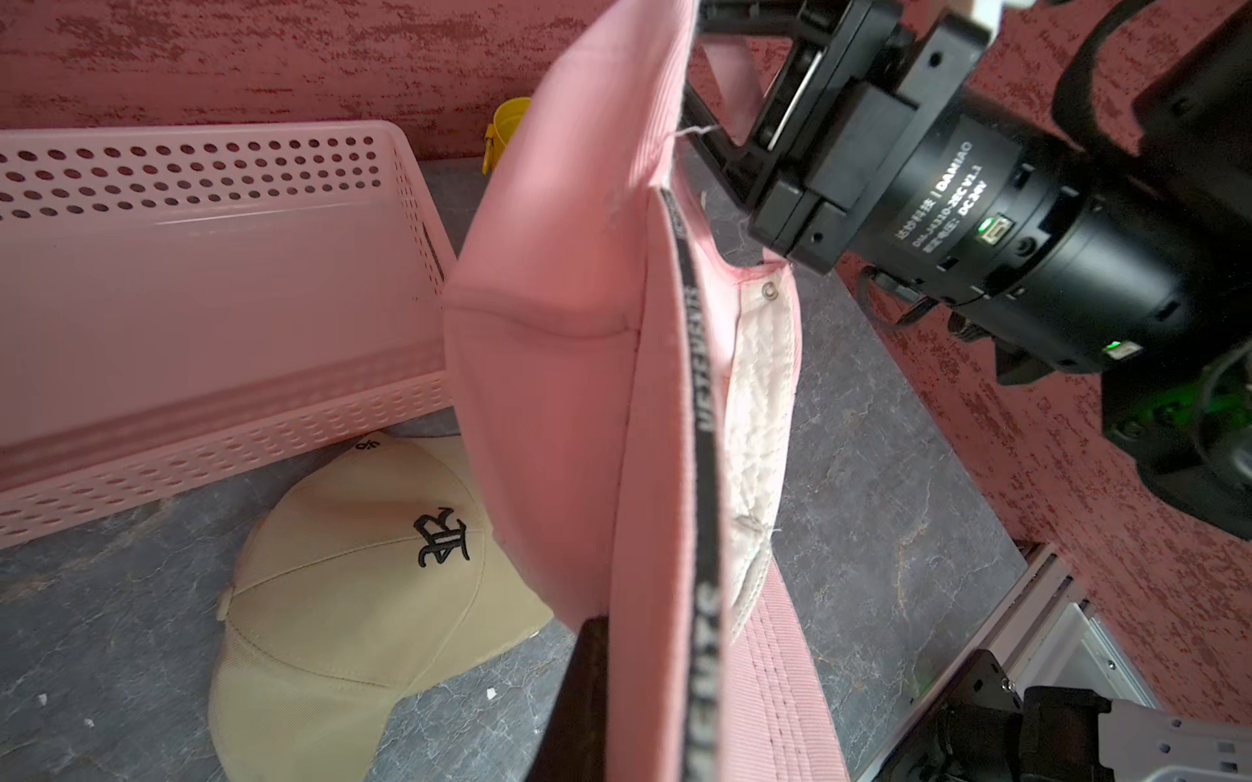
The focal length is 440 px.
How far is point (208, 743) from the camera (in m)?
0.277
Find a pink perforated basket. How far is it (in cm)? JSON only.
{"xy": [223, 267], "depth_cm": 38.7}
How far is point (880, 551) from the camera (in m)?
0.505
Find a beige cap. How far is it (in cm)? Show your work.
Pixel: (375, 595)
Edges: (267, 517), (415, 692)
Span in pixels = sqrt((415 - 267)**2 + (692 - 517)**2) = 229 px
Physical span ~ 13.9 cm
Distance = focal length * physical span / span in pixels = 440 * 13.9 / 229 = 26.7 cm
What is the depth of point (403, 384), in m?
0.324
